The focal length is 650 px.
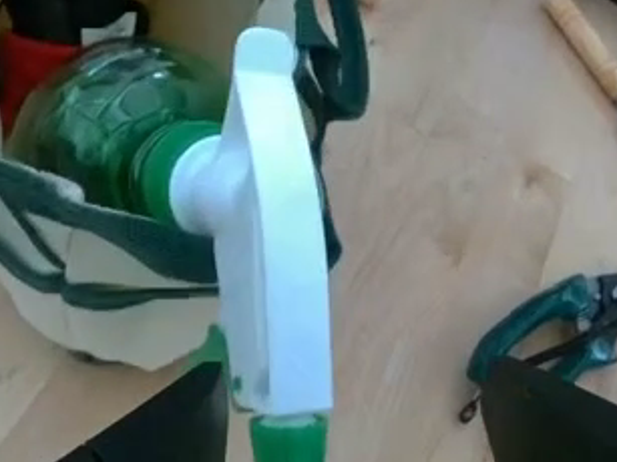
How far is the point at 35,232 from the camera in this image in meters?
0.168

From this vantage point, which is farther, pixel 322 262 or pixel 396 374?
pixel 396 374

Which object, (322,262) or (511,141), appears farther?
(511,141)

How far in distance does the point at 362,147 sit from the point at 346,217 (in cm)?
4.9

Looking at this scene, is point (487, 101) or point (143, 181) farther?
point (487, 101)

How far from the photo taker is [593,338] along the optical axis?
1.098 ft

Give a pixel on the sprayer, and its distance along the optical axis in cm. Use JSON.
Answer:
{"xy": [248, 282], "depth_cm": 12.5}

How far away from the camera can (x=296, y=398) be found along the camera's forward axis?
111mm

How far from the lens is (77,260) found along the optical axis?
0.165 metres

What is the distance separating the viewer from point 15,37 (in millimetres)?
243

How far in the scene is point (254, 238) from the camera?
0.124 m

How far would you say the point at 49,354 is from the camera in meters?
0.263

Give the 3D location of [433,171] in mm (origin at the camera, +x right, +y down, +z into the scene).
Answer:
(71, -34, 379)

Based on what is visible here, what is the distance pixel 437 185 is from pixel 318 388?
27.6cm

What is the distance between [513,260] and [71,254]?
0.266 metres

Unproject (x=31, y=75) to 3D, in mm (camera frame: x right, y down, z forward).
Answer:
(-103, -57, 241)

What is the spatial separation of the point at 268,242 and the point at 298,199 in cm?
1.2

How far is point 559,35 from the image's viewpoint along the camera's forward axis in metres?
0.480
